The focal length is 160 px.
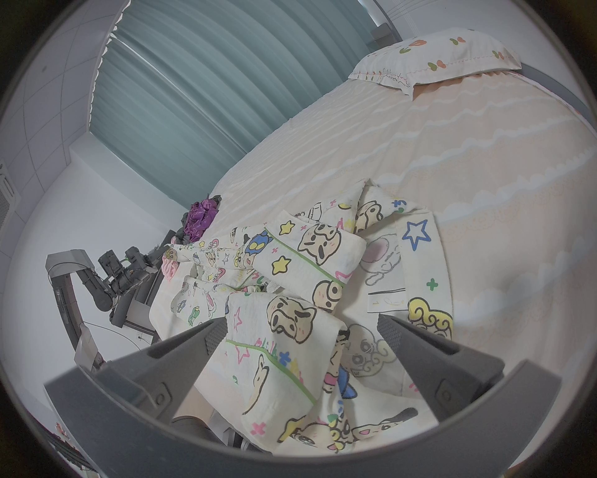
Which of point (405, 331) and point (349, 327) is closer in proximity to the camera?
point (405, 331)

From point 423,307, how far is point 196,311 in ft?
1.232

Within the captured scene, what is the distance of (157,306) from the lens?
651mm

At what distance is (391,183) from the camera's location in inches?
6.45

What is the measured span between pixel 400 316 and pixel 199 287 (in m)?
0.361

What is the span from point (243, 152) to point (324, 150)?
5.067 ft

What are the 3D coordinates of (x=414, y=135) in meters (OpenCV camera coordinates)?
(0.167, -0.148, 0.173)

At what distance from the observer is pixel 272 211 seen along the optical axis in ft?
1.040

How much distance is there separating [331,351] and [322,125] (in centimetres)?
55.4

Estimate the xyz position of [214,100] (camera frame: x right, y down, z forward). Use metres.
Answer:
(-0.781, -1.288, 1.099)

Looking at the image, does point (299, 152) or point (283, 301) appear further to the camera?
point (299, 152)

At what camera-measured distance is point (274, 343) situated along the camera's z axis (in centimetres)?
9.8

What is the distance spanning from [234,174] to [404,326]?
3.899ft

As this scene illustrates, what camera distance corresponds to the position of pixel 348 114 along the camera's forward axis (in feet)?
1.199

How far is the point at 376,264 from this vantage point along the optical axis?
4.97 inches

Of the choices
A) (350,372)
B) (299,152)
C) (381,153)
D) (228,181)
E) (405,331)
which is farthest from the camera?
(228,181)

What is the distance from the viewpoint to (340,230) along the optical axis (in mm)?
138

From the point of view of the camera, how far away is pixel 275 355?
93 mm

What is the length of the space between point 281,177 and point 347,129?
0.645 feet

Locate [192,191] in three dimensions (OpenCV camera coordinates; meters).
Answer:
(-1.526, -0.693, 2.008)

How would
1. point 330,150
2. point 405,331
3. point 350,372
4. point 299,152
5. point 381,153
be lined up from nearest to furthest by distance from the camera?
point 405,331 < point 350,372 < point 381,153 < point 330,150 < point 299,152

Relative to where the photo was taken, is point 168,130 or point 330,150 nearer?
point 330,150

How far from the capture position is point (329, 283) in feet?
0.404
